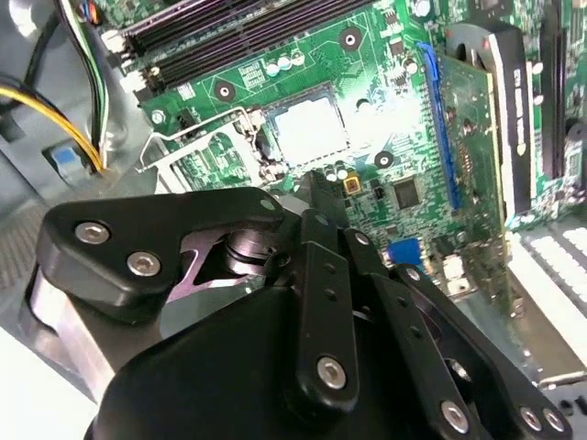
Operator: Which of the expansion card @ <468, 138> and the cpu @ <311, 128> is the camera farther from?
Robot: The cpu
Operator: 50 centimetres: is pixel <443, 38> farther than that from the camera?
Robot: Nope
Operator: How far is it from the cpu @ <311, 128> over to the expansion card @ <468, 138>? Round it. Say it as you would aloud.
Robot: Nine centimetres
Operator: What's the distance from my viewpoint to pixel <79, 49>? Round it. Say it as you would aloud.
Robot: Nineteen centimetres
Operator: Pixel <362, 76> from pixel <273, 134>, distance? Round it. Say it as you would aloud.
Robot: Six centimetres
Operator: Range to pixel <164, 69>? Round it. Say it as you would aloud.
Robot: Twenty centimetres
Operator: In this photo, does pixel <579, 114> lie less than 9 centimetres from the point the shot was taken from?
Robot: Nope
